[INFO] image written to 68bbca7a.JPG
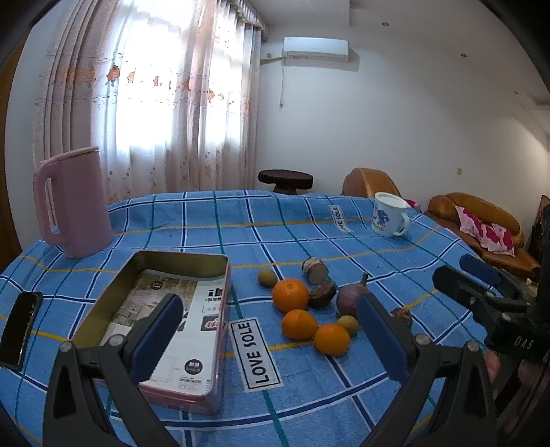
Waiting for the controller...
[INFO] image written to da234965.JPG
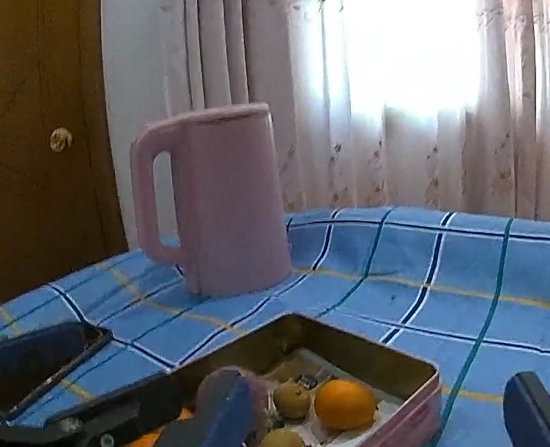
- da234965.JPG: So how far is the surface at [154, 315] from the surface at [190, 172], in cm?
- The estimated distance from the surface at [190, 172] to the surface at [154, 315] is 16.6 cm.
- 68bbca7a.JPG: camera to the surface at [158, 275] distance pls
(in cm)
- From where the picture was taken, the surface at [158, 275] is about 28.7 cm away.
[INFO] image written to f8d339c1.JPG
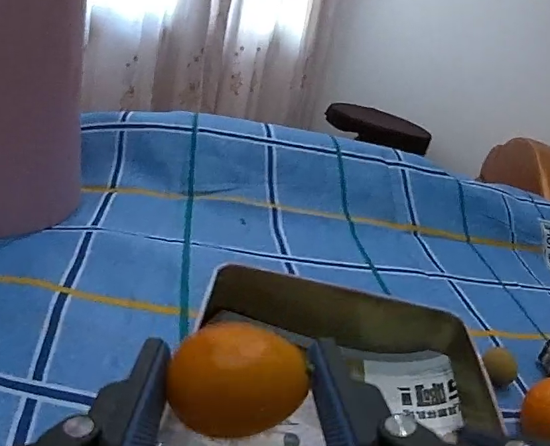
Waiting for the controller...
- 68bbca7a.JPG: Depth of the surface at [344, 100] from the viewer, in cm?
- Measured from the camera, the surface at [344, 100] is 206.1 cm away.
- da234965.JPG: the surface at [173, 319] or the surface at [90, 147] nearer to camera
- Of the surface at [173, 319] and the surface at [90, 147], the one in front from the camera's view is the surface at [173, 319].
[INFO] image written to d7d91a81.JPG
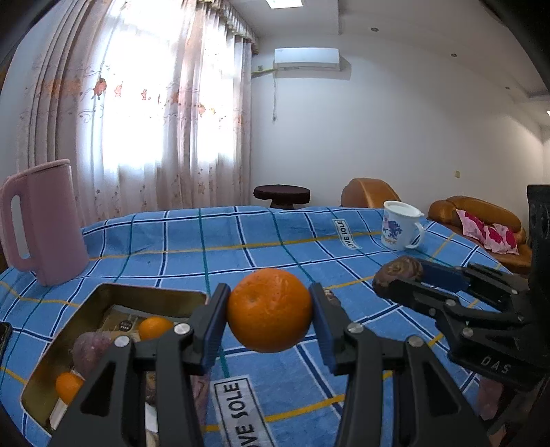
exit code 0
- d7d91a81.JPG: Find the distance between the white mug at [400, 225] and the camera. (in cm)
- The photo places the white mug at [400, 225] at a depth of 40.2 cm.
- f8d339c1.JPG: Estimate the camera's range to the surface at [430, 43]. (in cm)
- The distance from the camera to the surface at [430, 43] is 225.5 cm.
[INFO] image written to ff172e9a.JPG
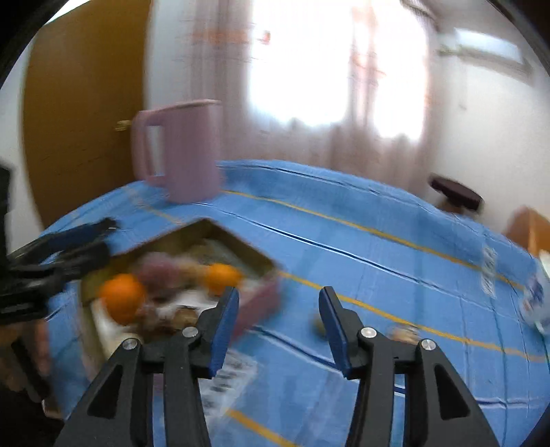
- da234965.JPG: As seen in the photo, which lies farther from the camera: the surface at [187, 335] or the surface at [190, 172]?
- Of the surface at [187, 335] and the surface at [190, 172], the one with the larger depth is the surface at [190, 172].
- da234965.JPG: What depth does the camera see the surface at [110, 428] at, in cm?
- From the look of it, the surface at [110, 428] is 12.4 cm from the camera.
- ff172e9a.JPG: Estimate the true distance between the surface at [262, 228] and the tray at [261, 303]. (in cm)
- Straight-line distance, the surface at [262, 228] to the tray at [261, 303]: 17.0 cm.
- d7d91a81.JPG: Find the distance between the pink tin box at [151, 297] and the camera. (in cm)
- Looking through the camera, the pink tin box at [151, 297] is about 20.4 cm away.
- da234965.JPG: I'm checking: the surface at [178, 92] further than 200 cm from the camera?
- Nope
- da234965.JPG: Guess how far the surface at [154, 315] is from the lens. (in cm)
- Along the camera's viewing axis, the surface at [154, 315] is 49.3 cm out.
